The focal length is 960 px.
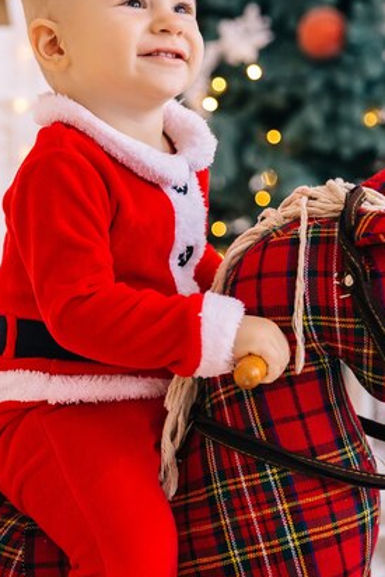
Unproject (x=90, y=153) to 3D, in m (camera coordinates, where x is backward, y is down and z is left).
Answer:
(-1.06, -0.15, 0.11)

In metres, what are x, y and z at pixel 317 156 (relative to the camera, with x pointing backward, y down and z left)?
(-2.72, -0.37, -0.35)

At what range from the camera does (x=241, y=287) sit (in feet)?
3.42

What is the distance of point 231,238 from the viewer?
281 cm

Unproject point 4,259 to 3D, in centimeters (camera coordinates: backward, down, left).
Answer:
(-115, -3, 22)

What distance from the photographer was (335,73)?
2.55 meters

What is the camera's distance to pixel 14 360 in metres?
1.12

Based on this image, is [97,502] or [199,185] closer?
[97,502]

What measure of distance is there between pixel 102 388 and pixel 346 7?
1917 millimetres

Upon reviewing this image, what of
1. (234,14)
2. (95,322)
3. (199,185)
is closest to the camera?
(95,322)

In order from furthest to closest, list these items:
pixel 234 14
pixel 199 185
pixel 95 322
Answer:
1. pixel 234 14
2. pixel 199 185
3. pixel 95 322

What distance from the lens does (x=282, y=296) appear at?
1.01 m

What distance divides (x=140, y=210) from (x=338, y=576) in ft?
1.46

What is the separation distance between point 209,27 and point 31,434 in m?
1.91

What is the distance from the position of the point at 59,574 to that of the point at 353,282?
472mm

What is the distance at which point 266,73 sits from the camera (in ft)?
8.73

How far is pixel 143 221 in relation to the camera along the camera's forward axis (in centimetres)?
108

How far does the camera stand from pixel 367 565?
3.46ft

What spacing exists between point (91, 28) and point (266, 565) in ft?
1.97

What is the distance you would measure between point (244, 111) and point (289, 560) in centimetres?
187

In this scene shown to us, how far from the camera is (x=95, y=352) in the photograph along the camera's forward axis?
3.29 ft

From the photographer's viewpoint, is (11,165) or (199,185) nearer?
(199,185)
